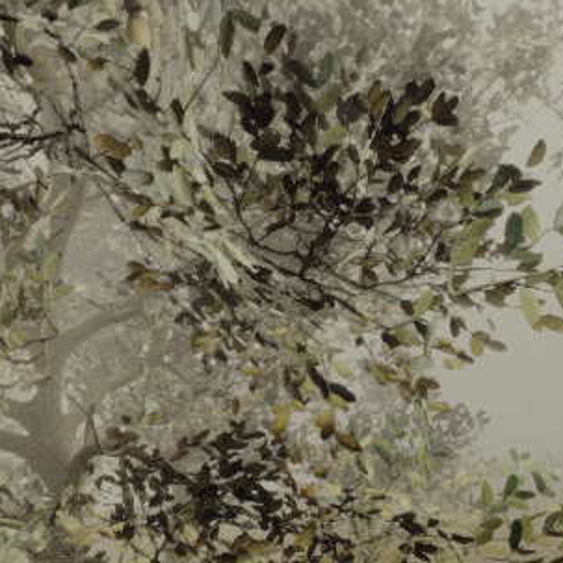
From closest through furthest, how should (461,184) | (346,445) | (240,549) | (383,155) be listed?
1. (346,445)
2. (383,155)
3. (461,184)
4. (240,549)

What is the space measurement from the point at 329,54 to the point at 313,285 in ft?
3.57

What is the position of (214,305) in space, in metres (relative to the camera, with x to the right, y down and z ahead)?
(-0.45, 0.17, 3.81)

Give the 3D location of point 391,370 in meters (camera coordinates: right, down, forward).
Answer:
(0.47, 0.40, 2.63)

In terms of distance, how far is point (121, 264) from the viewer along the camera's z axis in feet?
38.5

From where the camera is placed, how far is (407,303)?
2936 millimetres

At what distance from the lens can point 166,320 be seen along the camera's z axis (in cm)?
817

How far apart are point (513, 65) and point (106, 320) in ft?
18.5

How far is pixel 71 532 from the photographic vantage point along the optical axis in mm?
3774

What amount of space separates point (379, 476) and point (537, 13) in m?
7.76

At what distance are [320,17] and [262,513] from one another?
4.31m

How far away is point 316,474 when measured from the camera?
2.20 metres

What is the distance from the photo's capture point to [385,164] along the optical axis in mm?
2490

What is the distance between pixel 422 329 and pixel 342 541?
2.27m

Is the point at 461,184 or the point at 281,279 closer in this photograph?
the point at 461,184

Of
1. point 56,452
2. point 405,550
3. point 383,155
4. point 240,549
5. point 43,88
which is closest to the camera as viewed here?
point 383,155

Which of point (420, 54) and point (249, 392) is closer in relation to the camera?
point (420, 54)

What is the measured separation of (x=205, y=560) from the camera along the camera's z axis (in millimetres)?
3930

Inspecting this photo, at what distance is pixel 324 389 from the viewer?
3358mm

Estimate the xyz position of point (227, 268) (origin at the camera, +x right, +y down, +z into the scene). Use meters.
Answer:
(-0.21, -0.04, 2.24)

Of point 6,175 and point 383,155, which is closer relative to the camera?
point 383,155

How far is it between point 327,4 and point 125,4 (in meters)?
3.73

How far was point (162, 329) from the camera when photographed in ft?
26.6
